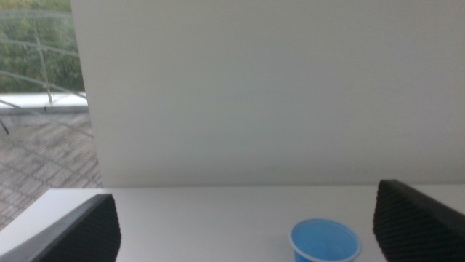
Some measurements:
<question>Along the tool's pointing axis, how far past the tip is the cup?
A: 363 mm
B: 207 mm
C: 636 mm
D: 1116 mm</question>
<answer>B</answer>
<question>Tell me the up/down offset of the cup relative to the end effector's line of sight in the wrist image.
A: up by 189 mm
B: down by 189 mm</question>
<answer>B</answer>
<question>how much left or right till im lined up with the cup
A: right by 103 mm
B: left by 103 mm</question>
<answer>A</answer>
